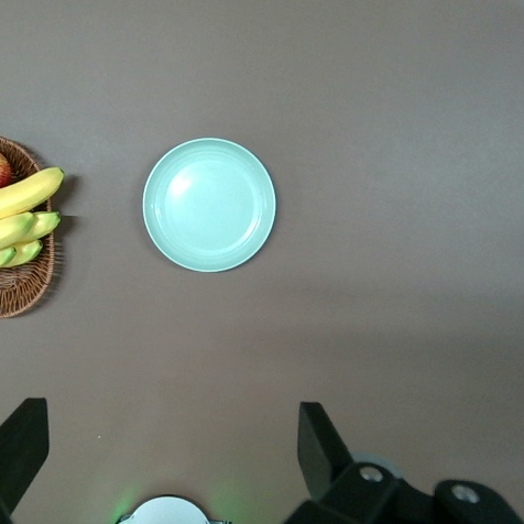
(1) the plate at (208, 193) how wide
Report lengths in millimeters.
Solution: Close to 198 millimeters.
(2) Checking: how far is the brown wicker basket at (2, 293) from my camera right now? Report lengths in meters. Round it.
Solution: 0.68 meters, roughly.
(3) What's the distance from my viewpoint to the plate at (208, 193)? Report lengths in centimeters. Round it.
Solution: Close to 66 centimeters.
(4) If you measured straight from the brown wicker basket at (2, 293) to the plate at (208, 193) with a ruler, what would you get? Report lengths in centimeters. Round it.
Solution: approx 36 centimeters
